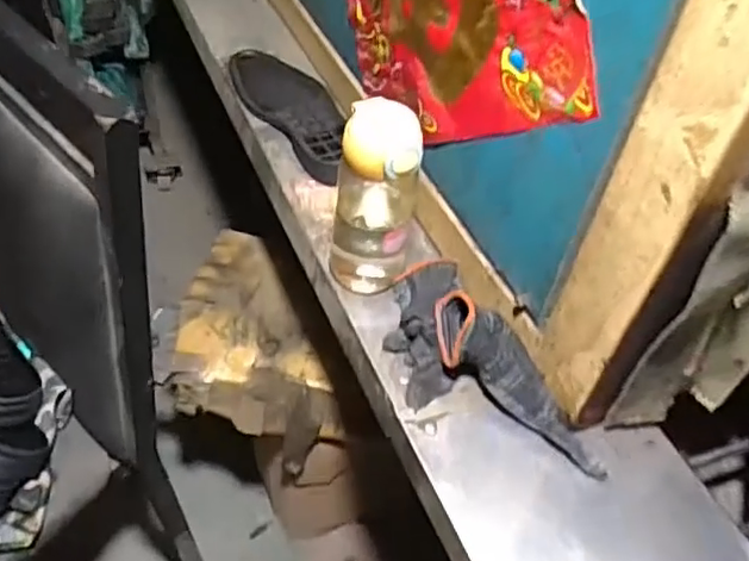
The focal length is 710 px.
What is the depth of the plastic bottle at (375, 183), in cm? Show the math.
Edges: (388, 98), (366, 294)
Actual size ≈ 18.3 cm
Size in the image = √((388 − 366)² + (294 − 98)²) = 197 px
Depth = focal length × actual size / size in the image = 710 × 18.3 / 197 = 66.0 cm
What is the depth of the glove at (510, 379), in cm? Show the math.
Edges: (451, 262), (592, 477)
Actual size ≈ 22.2 cm
Size in the image = √((592 − 451)² + (477 − 262)²) = 257 px
Depth = focal length × actual size / size in the image = 710 × 22.2 / 257 = 61.3 cm
